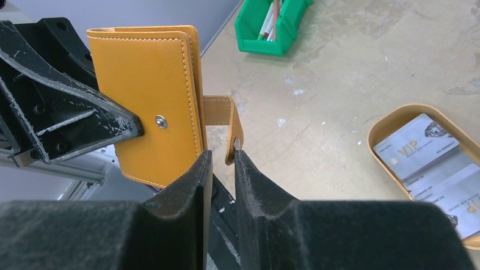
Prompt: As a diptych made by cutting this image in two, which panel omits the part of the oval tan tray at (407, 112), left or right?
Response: left

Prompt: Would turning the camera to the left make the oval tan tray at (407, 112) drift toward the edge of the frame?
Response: yes

